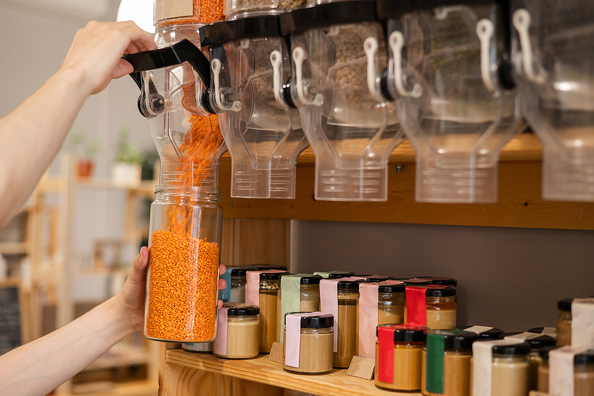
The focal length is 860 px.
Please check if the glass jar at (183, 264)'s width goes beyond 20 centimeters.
no
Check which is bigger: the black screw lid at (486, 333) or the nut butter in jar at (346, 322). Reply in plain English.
the nut butter in jar
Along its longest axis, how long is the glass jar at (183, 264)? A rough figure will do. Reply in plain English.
Around 21 centimeters long.
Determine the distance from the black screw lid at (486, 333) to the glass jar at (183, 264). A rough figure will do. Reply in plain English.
Just about 41 centimeters.
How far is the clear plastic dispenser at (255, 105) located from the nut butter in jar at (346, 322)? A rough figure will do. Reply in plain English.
roughly 33 centimeters
